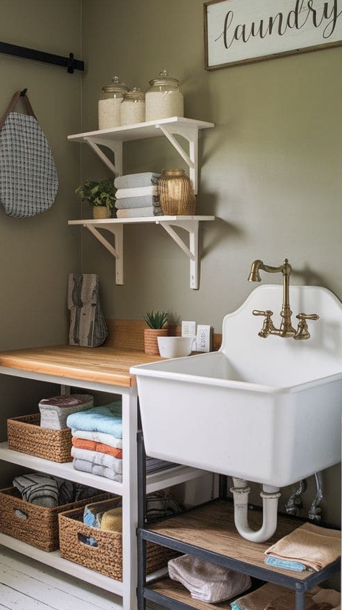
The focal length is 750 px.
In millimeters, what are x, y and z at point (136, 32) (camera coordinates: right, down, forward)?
(-149, -1188, 3231)

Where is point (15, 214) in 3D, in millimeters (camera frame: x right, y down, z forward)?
(-662, -386, 3174)

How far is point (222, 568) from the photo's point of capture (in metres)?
2.57

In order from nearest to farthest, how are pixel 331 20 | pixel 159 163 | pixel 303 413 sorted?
pixel 303 413 < pixel 331 20 < pixel 159 163

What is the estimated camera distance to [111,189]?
10.4ft

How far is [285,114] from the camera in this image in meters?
2.71

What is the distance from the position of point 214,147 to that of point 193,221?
12.0 inches

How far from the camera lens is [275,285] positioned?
2.71 meters

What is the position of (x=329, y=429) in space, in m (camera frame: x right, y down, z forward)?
(0.47, 0.37, 2.27)

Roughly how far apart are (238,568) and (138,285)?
4.51 ft

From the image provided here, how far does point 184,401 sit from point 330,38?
4.40 feet

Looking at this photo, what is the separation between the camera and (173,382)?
7.55 feet

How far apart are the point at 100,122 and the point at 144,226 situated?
48 centimetres

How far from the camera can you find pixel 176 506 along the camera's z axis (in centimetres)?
300

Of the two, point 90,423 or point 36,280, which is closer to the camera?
point 90,423

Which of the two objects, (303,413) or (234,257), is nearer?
(303,413)

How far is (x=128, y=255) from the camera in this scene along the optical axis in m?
3.31

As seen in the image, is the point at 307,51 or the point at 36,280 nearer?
the point at 307,51

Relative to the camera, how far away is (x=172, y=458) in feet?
7.78

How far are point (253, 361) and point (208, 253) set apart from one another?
1.61ft

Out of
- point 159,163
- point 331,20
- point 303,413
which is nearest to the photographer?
point 303,413

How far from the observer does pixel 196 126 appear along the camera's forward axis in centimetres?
289

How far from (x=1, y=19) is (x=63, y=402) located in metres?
1.64
